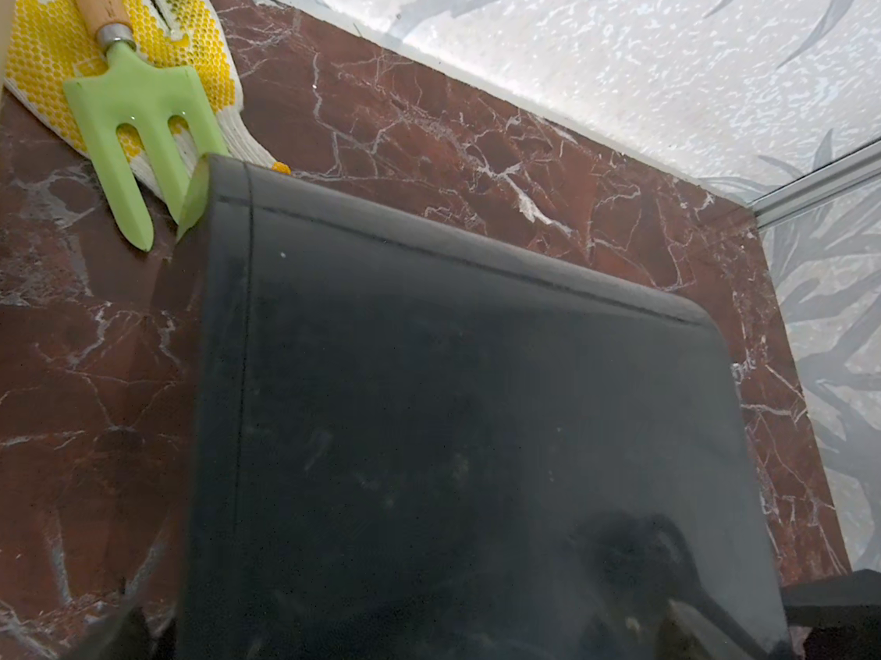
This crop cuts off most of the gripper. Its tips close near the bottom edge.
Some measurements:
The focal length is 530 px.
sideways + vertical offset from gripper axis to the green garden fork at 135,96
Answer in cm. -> You'd move 14.1cm left and 6.8cm up.
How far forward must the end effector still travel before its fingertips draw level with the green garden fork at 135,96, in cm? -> 24.3cm.
